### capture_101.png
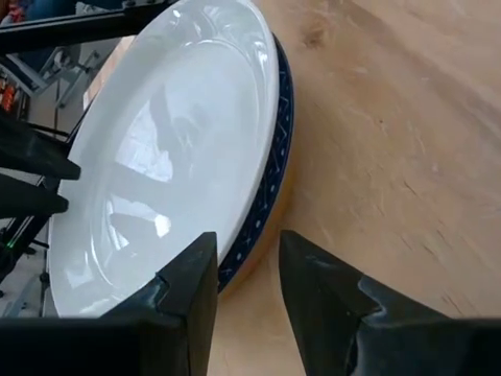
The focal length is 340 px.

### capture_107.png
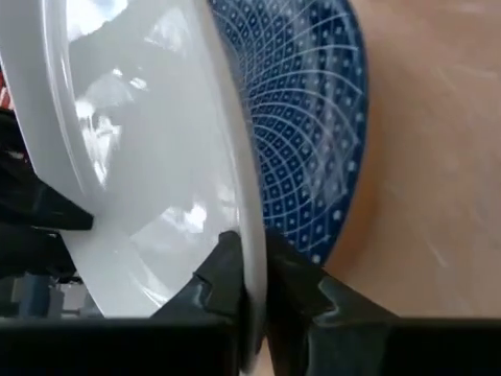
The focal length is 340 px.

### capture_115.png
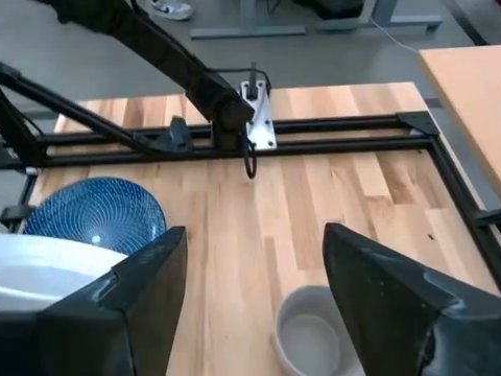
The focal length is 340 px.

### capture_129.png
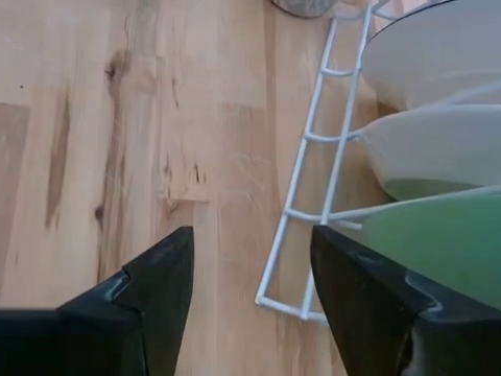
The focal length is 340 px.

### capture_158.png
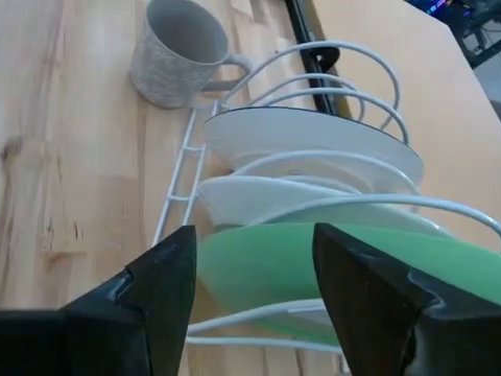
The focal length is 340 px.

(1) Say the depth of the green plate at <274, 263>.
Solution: ~19.8cm
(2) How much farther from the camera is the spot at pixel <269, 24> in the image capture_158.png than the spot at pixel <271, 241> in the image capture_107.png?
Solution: 55.5cm
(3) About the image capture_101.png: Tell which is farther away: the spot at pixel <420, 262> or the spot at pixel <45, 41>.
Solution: the spot at pixel <45, 41>
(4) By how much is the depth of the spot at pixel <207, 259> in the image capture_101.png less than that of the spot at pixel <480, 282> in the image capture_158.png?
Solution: 8.9cm
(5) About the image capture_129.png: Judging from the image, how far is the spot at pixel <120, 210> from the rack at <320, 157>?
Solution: ~17.1cm
